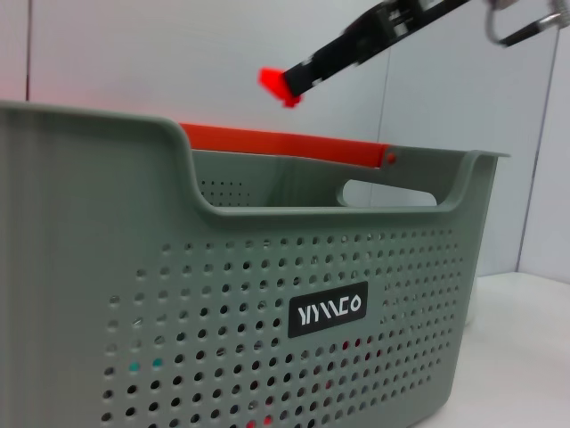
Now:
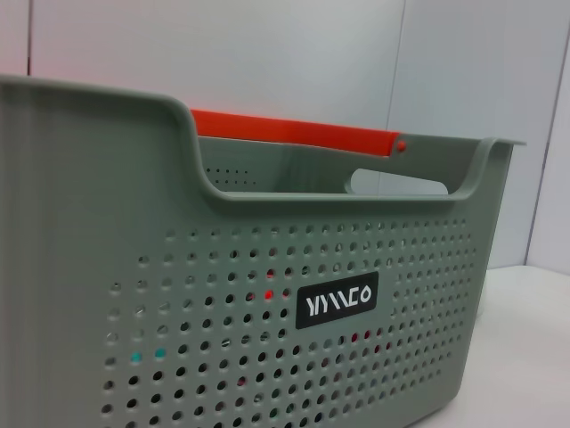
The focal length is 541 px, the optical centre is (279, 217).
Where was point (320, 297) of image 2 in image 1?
[311, 307]
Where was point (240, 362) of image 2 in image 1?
[235, 370]
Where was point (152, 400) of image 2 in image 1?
[150, 408]
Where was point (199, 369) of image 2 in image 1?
[195, 378]
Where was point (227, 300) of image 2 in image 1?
[221, 311]
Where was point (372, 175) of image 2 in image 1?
[364, 185]
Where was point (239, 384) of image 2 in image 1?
[233, 392]
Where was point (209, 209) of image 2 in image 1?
[204, 223]
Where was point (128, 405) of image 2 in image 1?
[127, 413]
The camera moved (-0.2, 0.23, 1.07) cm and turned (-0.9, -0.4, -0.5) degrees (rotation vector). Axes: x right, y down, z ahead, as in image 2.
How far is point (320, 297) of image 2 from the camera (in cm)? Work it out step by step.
Match in image 1: (311, 307)
Lens distortion: small
Without the rotation = (311, 307) rotated by (0.9, 0.4, 0.5) degrees = (314, 299)
Disparity in x = 314 − 320 = -6 px, too small to triangulate
Depth by eye ≈ 27.1 cm
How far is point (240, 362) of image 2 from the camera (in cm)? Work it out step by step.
Match in image 1: (235, 370)
Lens distortion: small
Without the rotation = (235, 370) rotated by (0.9, 0.4, 0.5) degrees = (238, 360)
Disparity in x = 238 − 240 = -2 px, too small to triangulate
Depth by eye ≈ 25.4 cm
